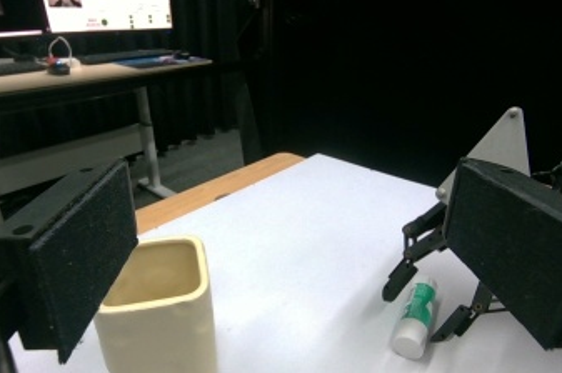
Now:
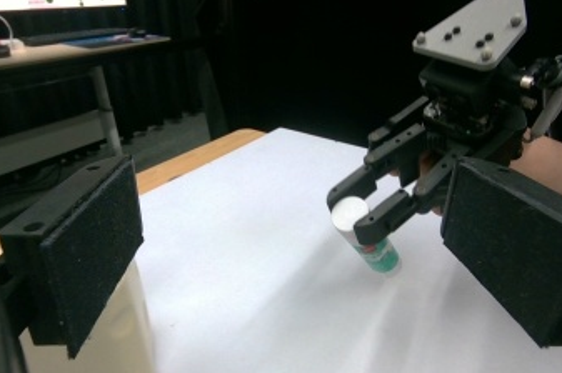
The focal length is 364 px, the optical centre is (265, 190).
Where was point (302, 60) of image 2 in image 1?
[337, 87]
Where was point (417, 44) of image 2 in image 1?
moved
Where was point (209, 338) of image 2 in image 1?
[261, 343]
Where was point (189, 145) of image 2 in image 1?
[220, 161]
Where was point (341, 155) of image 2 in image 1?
[376, 184]
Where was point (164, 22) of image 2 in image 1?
[203, 44]
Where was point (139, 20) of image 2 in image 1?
[180, 41]
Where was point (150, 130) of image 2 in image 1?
[184, 144]
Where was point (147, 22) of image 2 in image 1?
[187, 43]
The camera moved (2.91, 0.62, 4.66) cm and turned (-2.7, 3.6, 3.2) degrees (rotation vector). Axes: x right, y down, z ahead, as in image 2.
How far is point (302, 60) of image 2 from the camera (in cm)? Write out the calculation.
In image 1: (337, 87)
Lens distortion: small
Without the rotation = (337, 87) rotated by (2.7, -3.6, -3.2) degrees = (308, 66)
Disparity in x = 308 - 302 = 6 px, too small to triangulate
Depth ≈ 136.5 cm
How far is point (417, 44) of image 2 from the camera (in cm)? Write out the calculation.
In image 1: it moved, so can't triangulate
Depth ≈ 22.1 cm
